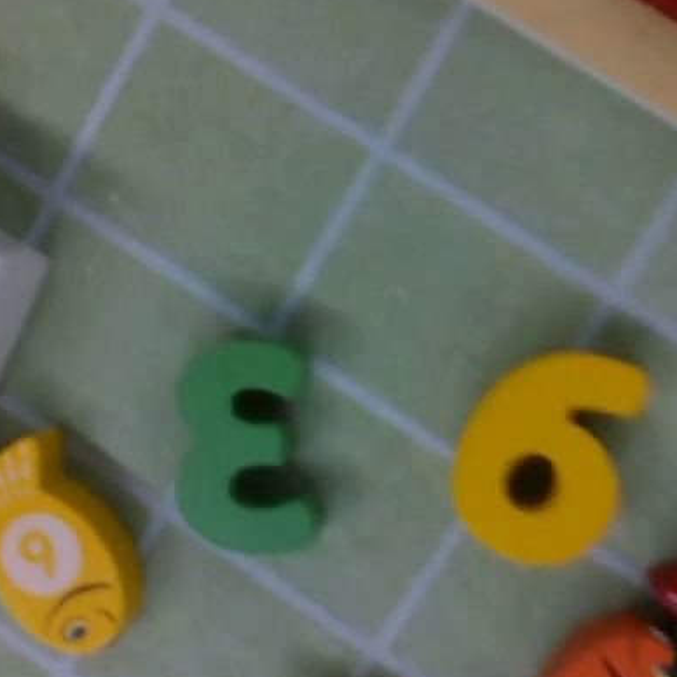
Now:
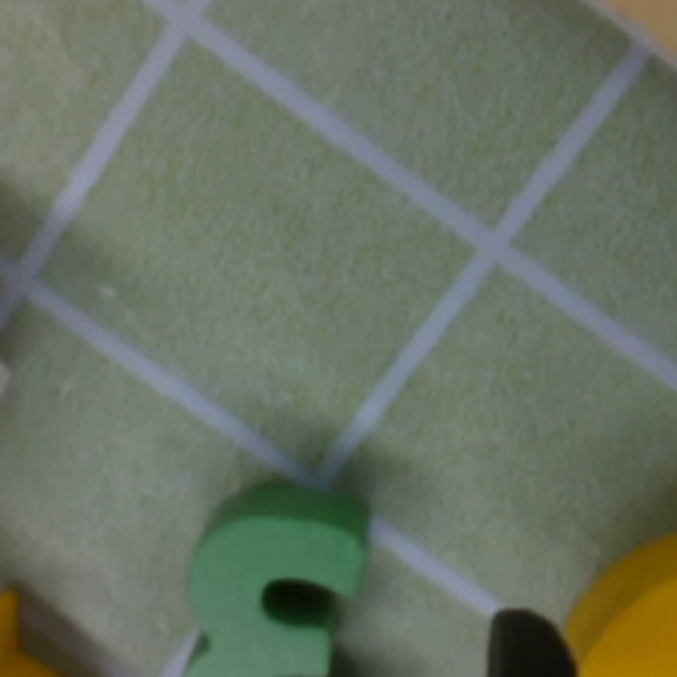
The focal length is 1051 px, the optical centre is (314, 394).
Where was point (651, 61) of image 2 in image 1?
[473, 9]
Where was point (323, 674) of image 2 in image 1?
[280, 461]
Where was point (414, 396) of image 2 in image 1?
[334, 263]
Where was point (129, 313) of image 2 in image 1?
[130, 215]
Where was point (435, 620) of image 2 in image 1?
[362, 432]
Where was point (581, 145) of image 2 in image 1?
[437, 72]
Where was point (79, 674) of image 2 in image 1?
[108, 489]
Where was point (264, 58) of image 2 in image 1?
[213, 27]
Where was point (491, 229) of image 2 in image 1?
[377, 137]
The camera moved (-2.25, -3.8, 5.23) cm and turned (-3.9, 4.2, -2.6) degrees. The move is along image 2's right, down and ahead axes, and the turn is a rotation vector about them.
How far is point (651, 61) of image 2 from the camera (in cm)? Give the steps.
In image 1: (473, 9)
Lens distortion: small
Without the rotation = (473, 9) rotated by (3.9, -4.2, 2.6) degrees = (417, -64)
Shift in x = 417 - 651 = -234 px
Pixels from centre = 417 - 314 = 103 px
Depth = (focal length * move right - pixels from centre * move ahead) / shift = (1051 * (-2.25) - 103 * 5.23) / (-234) = (-2364.75 - 538.69) / (-234) = -2903.44 / (-234) = 12.4 cm
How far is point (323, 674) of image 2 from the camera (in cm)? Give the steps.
In image 1: (280, 461)
Lens distortion: small
Without the rotation = (280, 461) rotated by (3.9, -4.2, 2.6) degrees = (201, 386)
Shift in y = 386 - 674 = -288 px
Pixels from centre = 386 - 394 = -8 px
Depth = (focal length * move down - pixels from centre * move ahead) / shift = (1051 * (-3.8) - (-8) * 5.23) / (-288) = (-3993.8 - (-41.84)) / (-288) = -3951.96 / (-288) = 13.7 cm
